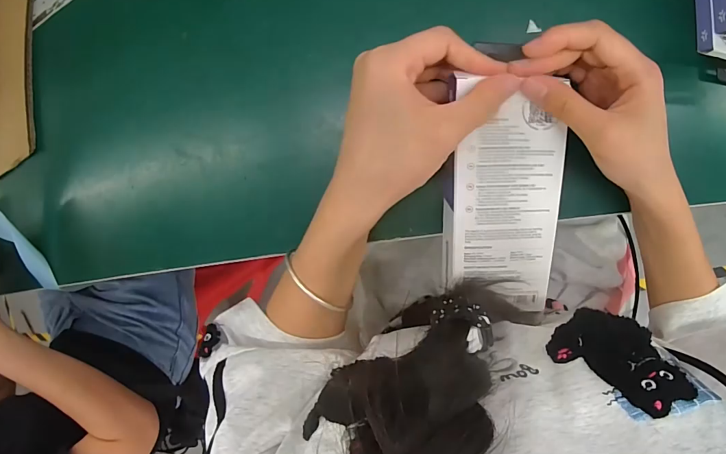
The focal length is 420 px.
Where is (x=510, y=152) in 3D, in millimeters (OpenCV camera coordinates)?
(89, -47, 244)

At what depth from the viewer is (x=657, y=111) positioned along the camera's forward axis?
18.9 cm

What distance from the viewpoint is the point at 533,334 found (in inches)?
9.20

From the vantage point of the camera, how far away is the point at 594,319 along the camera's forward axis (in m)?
0.222

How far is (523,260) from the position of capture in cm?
27.8

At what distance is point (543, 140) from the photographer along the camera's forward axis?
9.39 inches

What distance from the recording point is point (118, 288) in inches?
23.54

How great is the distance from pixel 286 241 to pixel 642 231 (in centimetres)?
26.7

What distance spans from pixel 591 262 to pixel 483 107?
23.8 cm

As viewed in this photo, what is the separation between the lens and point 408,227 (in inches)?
12.17

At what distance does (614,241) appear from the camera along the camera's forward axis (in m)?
0.398

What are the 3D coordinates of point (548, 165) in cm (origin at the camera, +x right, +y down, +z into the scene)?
(11.5, -4.0, 24.5)

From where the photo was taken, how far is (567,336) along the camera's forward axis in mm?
214

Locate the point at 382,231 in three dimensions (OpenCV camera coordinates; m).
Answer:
(0.015, 0.003, 0.317)

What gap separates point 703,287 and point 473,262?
7.28 inches
